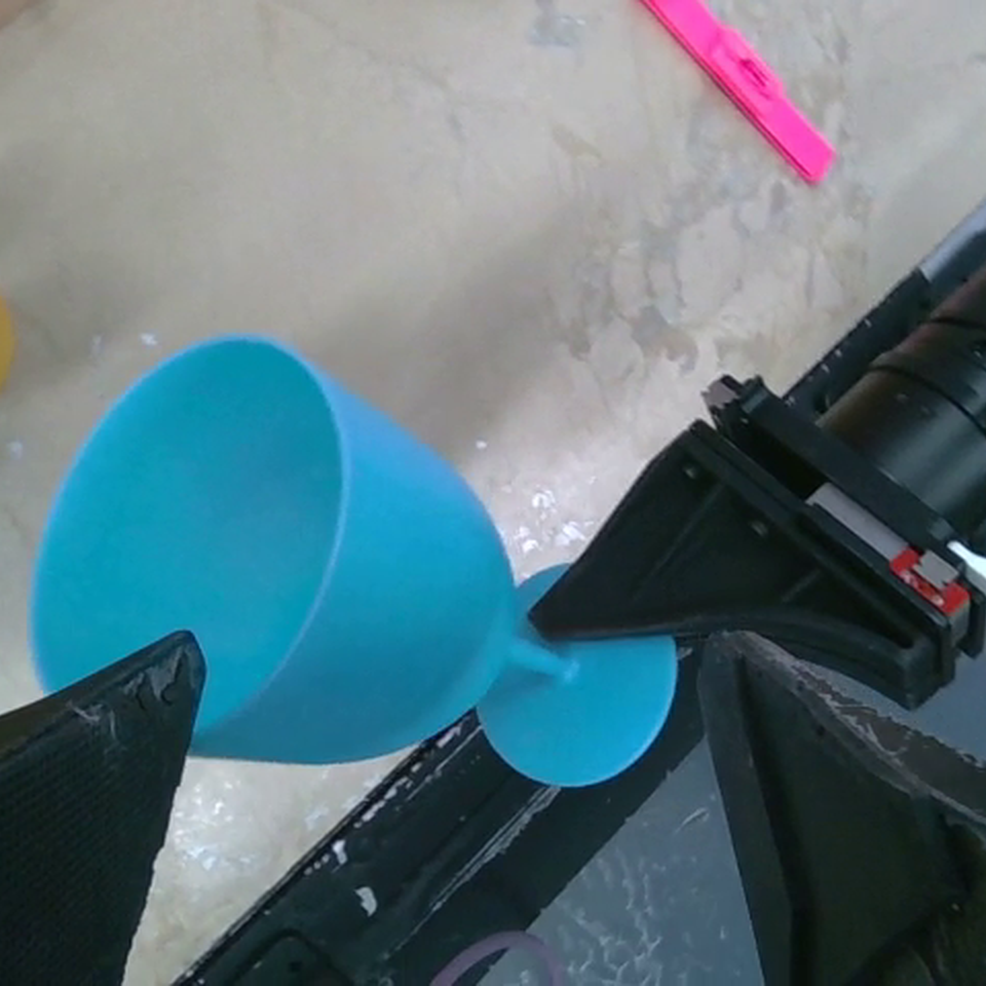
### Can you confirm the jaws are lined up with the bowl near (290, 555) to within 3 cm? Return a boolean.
false

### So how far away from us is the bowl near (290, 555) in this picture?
approximately 20.1 cm

